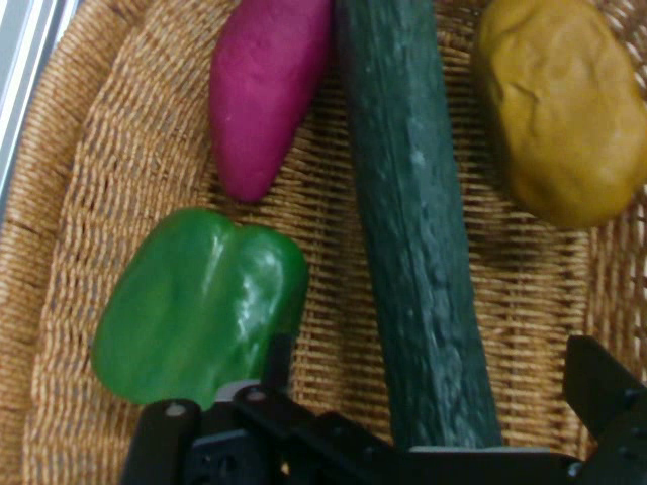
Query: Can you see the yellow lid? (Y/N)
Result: N
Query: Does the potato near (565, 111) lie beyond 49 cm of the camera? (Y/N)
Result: N
